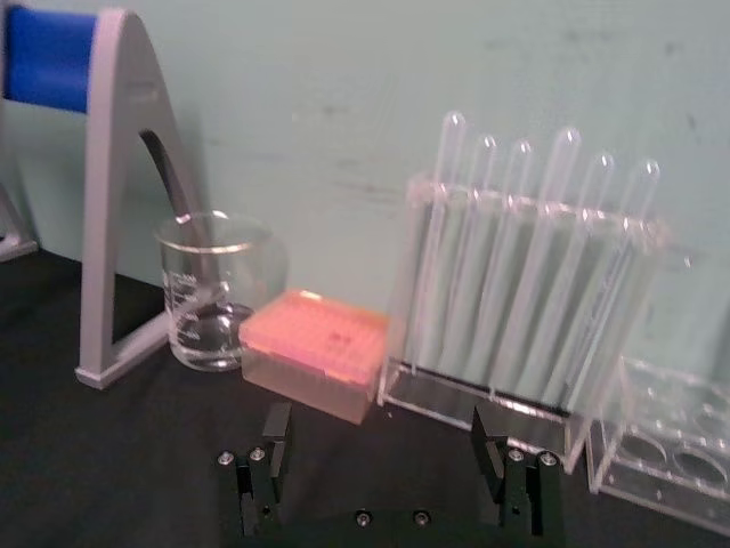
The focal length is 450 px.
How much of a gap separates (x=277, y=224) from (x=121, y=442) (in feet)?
0.726

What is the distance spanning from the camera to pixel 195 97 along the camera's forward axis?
0.411m

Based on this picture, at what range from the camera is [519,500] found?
0.126 m

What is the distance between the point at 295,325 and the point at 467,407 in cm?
16.0

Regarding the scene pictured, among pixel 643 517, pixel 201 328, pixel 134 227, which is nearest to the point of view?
pixel 643 517

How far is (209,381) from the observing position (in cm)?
37.9

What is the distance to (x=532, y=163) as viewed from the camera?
12.70 inches

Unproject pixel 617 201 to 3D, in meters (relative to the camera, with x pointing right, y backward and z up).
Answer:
(0.179, -0.312, 0.051)

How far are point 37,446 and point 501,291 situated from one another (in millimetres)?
356

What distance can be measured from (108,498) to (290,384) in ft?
0.467

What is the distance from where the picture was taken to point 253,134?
40.3cm

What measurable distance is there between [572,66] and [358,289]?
244 mm

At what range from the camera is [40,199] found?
21.41 inches

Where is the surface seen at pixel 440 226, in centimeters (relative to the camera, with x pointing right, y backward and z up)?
(6.4, -36.3, 3.8)

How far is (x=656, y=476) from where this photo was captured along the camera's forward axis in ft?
1.031

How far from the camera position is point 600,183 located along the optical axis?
0.310 meters

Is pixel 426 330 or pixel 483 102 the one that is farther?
pixel 426 330

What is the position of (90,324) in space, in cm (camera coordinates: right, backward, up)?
(-21.2, -34.7, -3.9)

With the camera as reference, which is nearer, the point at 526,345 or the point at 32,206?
the point at 526,345

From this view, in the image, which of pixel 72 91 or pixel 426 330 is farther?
pixel 426 330

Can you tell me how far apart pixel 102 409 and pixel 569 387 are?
0.374 meters

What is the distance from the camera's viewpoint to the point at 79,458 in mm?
297

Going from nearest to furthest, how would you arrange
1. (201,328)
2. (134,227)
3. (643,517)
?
(643,517) → (201,328) → (134,227)
